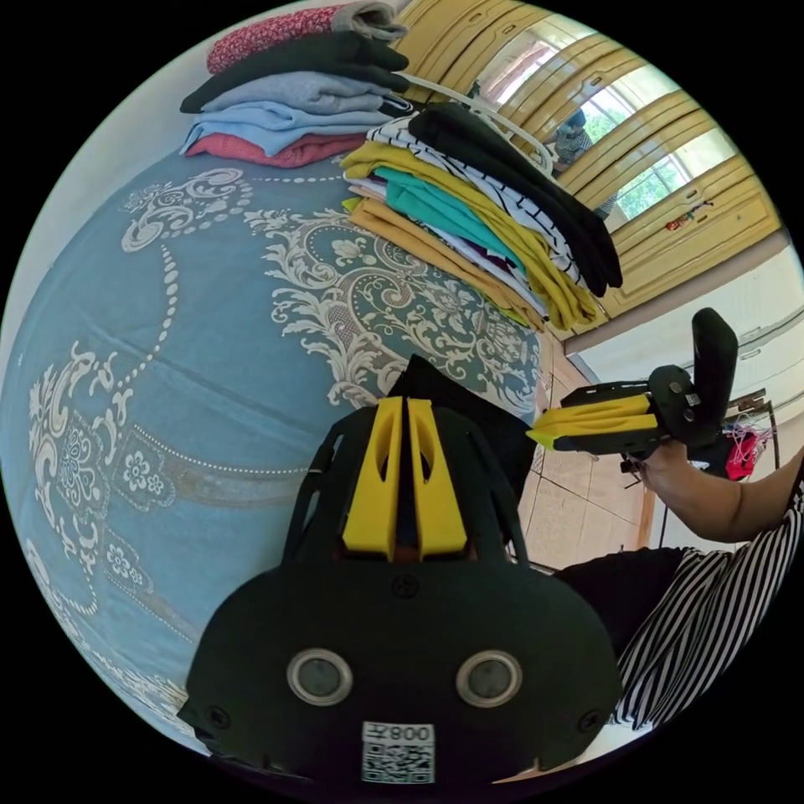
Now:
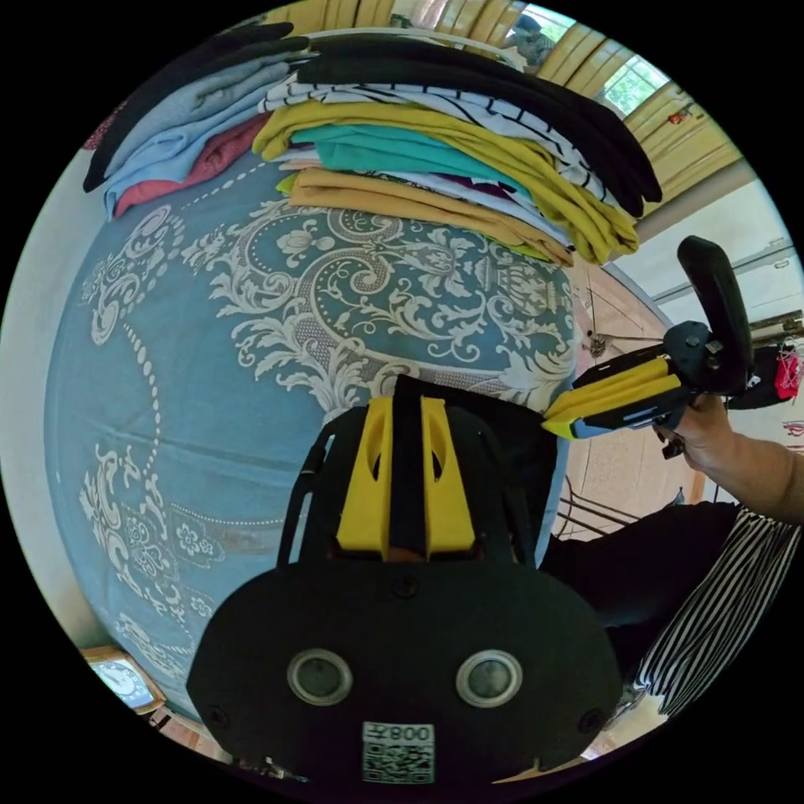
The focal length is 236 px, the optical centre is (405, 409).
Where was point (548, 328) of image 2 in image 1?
[518, 373]
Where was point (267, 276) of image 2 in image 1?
[317, 263]
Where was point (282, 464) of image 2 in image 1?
[279, 414]
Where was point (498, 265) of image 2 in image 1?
[489, 318]
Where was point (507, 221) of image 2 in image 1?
[503, 288]
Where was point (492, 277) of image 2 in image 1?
[483, 326]
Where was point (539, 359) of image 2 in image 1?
[509, 393]
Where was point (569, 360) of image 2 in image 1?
[531, 401]
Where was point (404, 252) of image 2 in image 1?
[424, 287]
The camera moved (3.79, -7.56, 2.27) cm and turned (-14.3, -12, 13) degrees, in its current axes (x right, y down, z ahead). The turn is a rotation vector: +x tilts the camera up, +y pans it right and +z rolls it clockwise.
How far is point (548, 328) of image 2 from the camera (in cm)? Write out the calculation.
Same point in image 1: (518, 373)
Lens distortion: too large to triangulate
Depth by eye ≈ 23.4 cm
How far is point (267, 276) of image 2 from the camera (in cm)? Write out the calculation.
Same point in image 1: (317, 263)
Lens distortion: too large to triangulate
Depth by eye ≈ 19.3 cm
